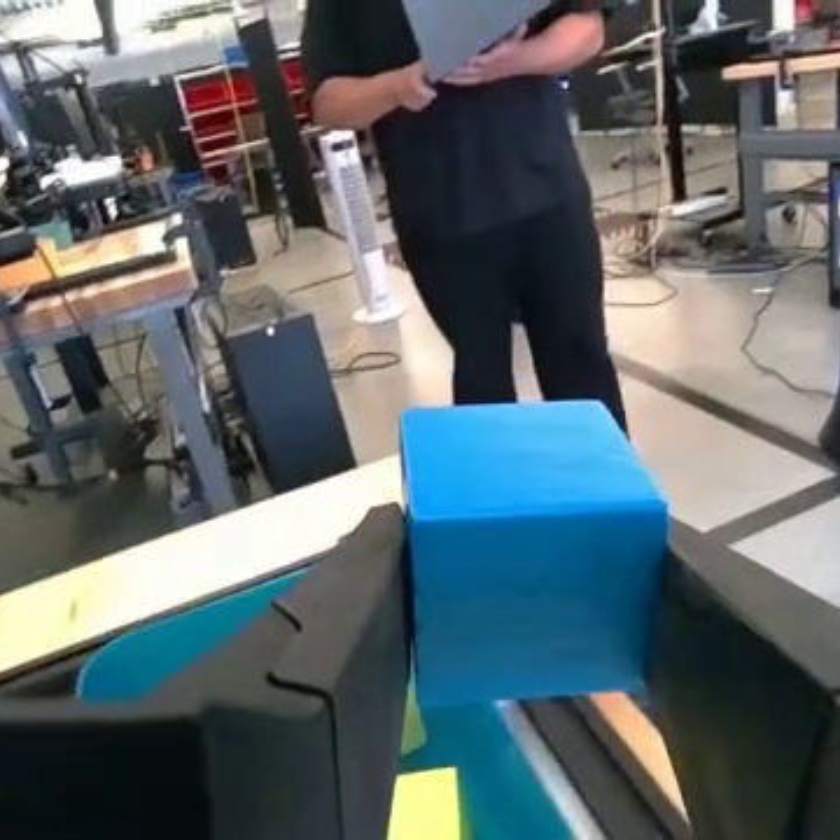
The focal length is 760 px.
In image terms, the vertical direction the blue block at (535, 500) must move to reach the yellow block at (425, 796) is down.
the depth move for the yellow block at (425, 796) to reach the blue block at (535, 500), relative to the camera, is closer
